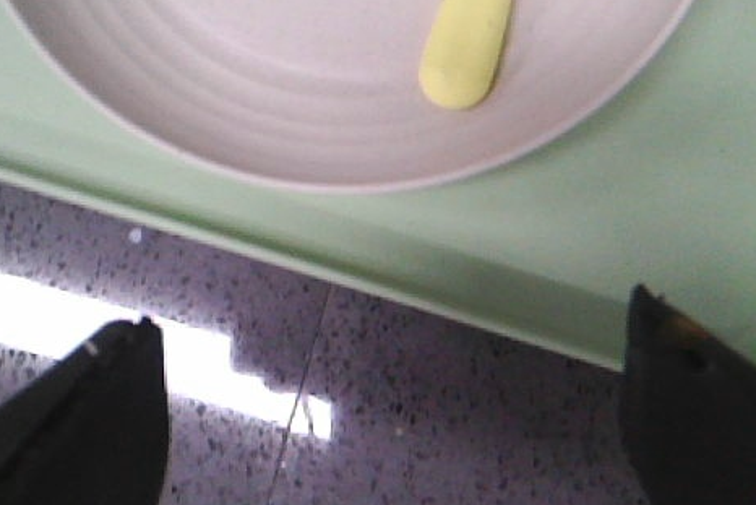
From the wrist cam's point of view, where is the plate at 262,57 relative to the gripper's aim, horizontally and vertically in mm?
left by 39; up by 12
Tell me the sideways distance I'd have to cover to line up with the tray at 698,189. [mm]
right by 94
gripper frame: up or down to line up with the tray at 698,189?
down
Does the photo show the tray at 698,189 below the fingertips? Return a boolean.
False
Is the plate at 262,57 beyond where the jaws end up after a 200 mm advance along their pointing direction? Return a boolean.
False
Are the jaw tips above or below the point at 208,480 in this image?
Above
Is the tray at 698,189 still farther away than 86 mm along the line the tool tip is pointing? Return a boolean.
True
